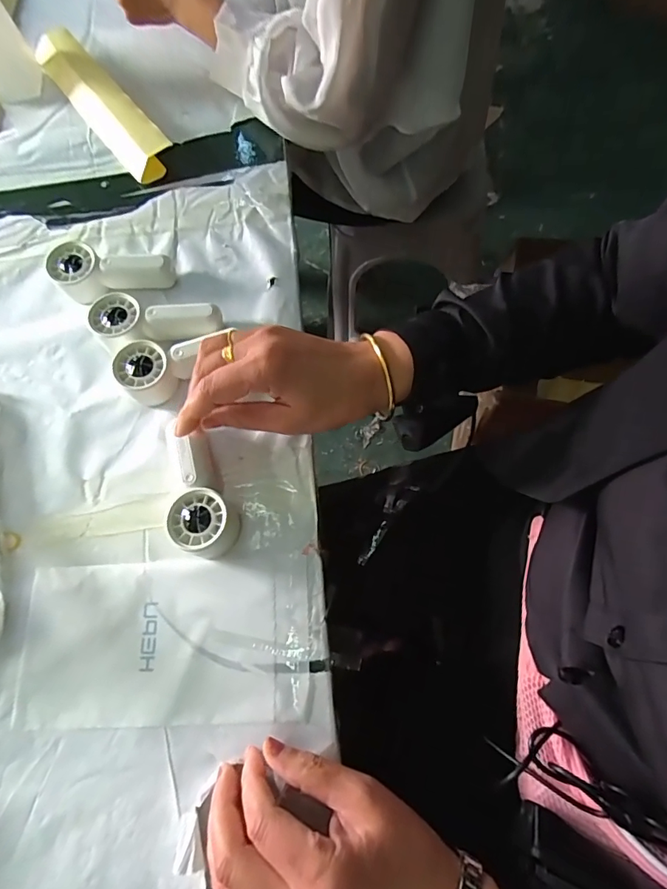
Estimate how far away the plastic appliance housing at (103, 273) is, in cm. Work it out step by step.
Edge pixels: (45, 264), (174, 285)
Physical size ≈ 12.3 cm
Size in pixels = √((174 - 45)² + (285 - 264)²) = 131 px
Focal length ≈ 470 px
Depth = focal length · physical size / size in pixels = 470 · 12.3 / 131 = 44.1 cm
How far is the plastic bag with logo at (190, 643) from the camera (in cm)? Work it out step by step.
Edge pixels: (22, 655), (322, 642)
Physical size ≈ 21.7 cm
Size in pixels = √((322 - 22)² + (655 - 642)²) = 300 px
Depth = focal length · physical size / size in pixels = 470 · 21.7 / 300 = 34.0 cm
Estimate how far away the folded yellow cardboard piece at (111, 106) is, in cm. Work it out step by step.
Edge pixels: (40, 39), (165, 174)
Physical size ≈ 20.6 cm
Size in pixels = √((165 - 40)² + (174 - 39)²) = 184 px
Depth = focal length · physical size / size in pixels = 470 · 20.6 / 184 = 52.6 cm
